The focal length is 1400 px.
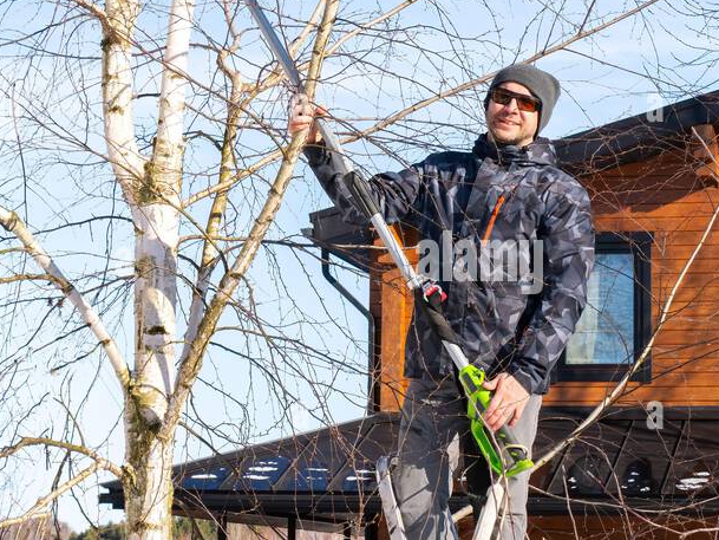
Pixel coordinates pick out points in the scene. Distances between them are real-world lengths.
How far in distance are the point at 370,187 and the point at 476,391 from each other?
708 mm

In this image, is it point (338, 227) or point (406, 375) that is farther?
point (338, 227)

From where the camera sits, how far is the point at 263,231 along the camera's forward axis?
4.50 metres

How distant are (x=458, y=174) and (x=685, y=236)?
967 centimetres

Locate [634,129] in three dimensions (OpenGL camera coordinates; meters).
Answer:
(1.11, 0.57, -5.60)

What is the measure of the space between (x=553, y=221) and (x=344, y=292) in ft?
2.37

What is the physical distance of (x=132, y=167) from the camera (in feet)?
15.6

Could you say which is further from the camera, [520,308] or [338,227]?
[338,227]

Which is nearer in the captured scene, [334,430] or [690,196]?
[334,430]

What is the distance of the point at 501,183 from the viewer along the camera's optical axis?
4595mm

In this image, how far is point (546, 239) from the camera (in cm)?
458

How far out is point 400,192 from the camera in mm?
4497

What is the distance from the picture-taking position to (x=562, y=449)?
5161 millimetres

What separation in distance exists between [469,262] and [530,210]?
10.6 inches

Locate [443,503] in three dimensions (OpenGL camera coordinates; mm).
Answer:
(266, -744, -4435)

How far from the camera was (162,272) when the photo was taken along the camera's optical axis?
4.66m

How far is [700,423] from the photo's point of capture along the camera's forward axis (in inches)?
489

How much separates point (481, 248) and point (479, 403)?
1.90 feet

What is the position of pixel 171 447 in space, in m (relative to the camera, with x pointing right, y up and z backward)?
(-0.62, -0.59, -4.69)

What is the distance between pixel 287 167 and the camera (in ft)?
14.6

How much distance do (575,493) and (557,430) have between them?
54.4 inches
